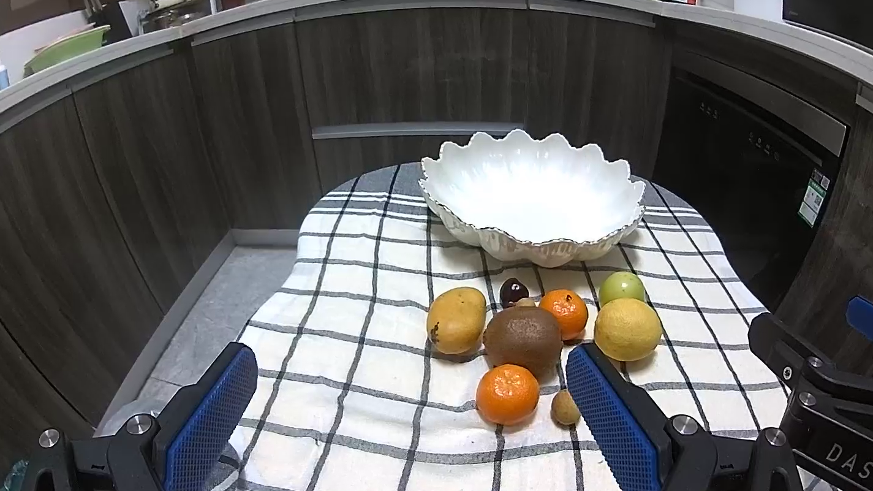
Input: Please determine how far apart the small tan fruit at x=454, y=320 and the white scalloped bowl at x=546, y=201 are.
Output: ~11.3 in
Input: Can you estimate how wide the small tan fruit at x=454, y=320 actually is?
Output: ~1.9 in
Input: Depth check: which is nearer the camera, the green fruit at x=622, y=285 or the checked cloth at x=362, y=490?
Output: the checked cloth
Input: As seen in the photo, which lies farther from the camera: the white scalloped bowl at x=546, y=201 or the small tan fruit at x=454, y=320?
Output: the white scalloped bowl
